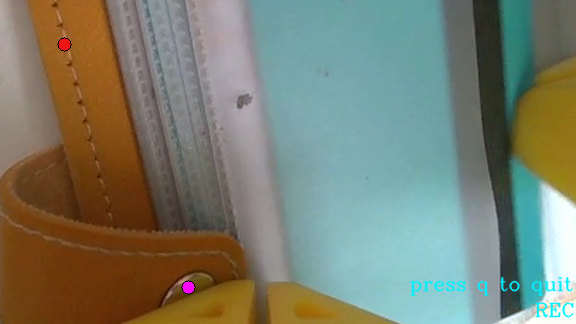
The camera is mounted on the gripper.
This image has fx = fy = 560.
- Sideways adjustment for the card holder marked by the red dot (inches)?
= left by 1.2
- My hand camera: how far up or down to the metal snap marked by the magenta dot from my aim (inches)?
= up by 0.5
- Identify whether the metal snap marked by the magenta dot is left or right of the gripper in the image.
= left
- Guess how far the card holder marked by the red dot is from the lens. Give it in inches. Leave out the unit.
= 3.3
